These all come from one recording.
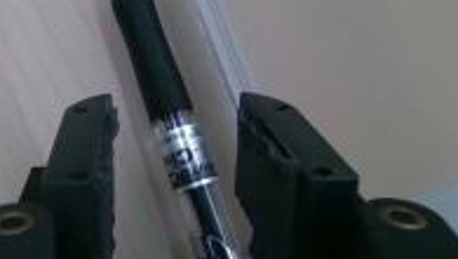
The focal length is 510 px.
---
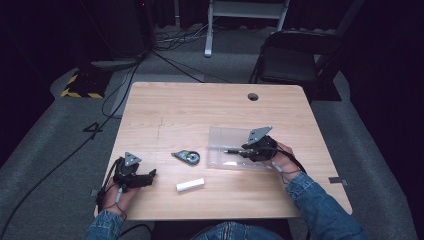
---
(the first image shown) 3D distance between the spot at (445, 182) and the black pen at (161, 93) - 8.8 cm.
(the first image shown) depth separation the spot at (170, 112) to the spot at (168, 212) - 2.3 cm.
